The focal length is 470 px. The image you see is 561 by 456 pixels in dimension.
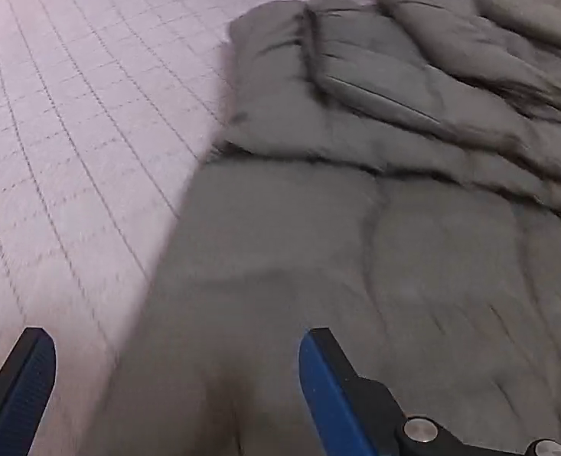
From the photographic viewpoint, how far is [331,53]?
0.262 m

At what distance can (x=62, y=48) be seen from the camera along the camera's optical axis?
1.293 feet

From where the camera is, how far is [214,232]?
0.749 feet

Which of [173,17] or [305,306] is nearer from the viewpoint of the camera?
[305,306]

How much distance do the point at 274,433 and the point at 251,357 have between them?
33mm

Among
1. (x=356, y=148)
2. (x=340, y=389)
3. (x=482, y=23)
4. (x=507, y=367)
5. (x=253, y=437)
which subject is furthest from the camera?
(x=482, y=23)

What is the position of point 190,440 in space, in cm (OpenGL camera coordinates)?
(-3.0, -7.8, -15.9)

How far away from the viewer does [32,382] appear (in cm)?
8.9

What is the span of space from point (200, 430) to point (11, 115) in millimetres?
294

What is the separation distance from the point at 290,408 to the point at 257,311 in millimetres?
46

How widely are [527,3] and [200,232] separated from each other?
1.009 ft

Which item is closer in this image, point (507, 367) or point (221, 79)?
point (507, 367)

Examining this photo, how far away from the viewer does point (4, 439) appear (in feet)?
0.229

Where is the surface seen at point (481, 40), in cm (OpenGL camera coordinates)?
(14.4, 12.5, -28.8)

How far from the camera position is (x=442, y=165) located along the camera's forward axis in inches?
10.44

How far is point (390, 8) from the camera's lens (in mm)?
319

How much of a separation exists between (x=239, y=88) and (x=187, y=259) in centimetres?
13.2

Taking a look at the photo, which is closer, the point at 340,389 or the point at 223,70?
the point at 340,389

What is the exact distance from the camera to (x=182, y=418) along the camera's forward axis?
16.4 cm

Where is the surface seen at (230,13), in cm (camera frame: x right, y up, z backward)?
(-4.5, 22.6, -46.0)

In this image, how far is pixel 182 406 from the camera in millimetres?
167

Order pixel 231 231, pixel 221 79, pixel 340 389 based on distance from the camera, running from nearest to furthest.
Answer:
pixel 340 389, pixel 231 231, pixel 221 79

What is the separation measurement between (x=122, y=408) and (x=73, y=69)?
0.318 meters
